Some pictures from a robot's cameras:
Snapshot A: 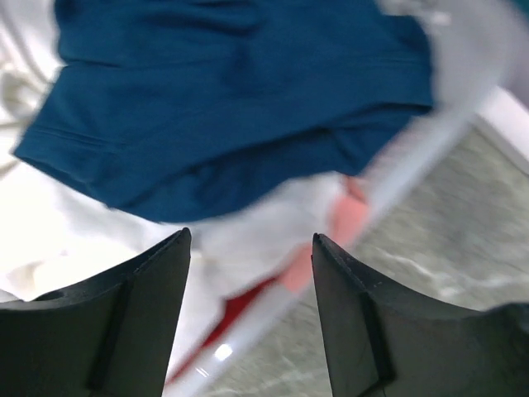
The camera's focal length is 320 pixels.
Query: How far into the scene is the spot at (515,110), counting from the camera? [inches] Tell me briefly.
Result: Depth: 10.6 in.
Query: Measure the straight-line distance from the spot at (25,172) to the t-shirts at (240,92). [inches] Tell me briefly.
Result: Around 4.6 in, point to point.
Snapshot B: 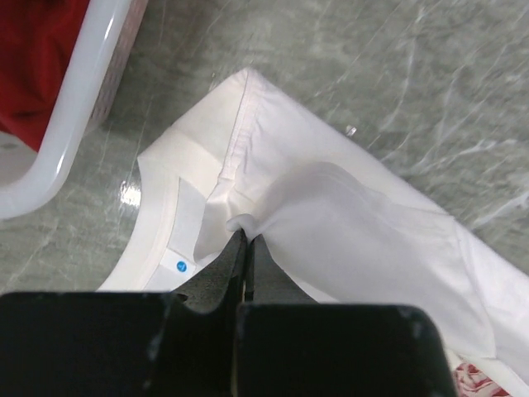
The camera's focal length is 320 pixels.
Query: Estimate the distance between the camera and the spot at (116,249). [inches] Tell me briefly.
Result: Looks like 9.9 in.
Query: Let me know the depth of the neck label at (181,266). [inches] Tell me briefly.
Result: The depth is 10.0 in.
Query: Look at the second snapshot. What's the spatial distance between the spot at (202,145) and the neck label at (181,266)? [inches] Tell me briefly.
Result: Around 3.8 in, point to point.
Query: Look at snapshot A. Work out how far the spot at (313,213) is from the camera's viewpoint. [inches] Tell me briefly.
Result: 6.8 in or so.
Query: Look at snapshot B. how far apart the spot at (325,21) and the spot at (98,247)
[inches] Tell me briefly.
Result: I'd say 9.3 in.
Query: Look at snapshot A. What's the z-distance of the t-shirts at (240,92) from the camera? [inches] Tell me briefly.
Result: Depth: 6.6 in.
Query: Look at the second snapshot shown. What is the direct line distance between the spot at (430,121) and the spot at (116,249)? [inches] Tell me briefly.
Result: Estimated: 10.0 in.
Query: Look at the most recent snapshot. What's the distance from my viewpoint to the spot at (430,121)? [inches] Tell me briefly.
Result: Looks like 9.2 in.
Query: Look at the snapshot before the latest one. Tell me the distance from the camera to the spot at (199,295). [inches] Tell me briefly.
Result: About 6.5 in.
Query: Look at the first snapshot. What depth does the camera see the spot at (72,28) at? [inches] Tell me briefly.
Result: 6.2 in from the camera.
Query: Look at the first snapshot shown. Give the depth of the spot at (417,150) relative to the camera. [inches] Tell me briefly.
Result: That's 7.4 in.
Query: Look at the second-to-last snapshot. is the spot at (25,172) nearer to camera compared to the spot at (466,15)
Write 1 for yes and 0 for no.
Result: 1
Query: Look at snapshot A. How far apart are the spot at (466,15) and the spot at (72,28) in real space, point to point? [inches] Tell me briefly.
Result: Just about 8.6 in.
